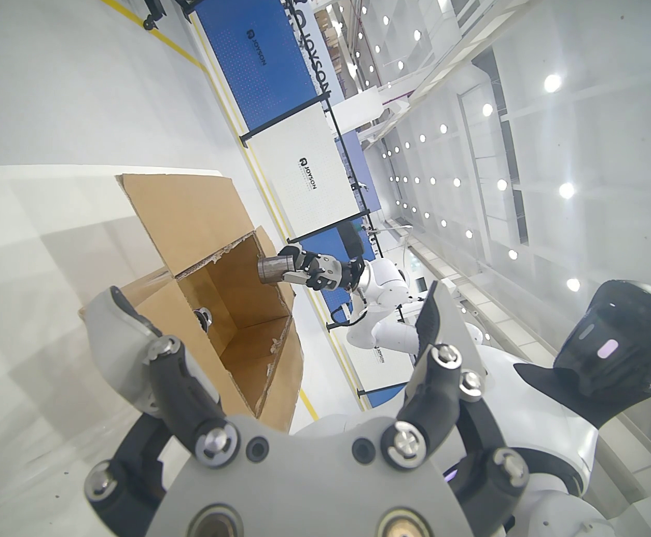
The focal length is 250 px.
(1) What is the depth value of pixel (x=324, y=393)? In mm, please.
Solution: 2834 mm
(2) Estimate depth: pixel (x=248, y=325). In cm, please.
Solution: 64.2 cm
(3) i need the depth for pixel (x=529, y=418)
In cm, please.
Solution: 40.1 cm
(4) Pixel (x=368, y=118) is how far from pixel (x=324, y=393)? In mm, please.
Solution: 5346 mm
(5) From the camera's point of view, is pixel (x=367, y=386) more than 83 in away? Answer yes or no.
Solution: Yes
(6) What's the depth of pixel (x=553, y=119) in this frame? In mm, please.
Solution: 3903 mm
